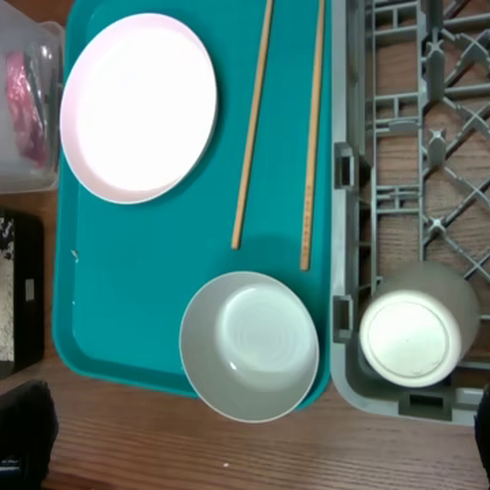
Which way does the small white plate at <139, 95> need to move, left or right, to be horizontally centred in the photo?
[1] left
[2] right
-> [2]
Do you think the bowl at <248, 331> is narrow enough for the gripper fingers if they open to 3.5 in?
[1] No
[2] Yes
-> [1]
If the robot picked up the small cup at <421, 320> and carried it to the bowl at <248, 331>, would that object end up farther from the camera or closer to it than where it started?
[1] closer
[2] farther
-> [2]
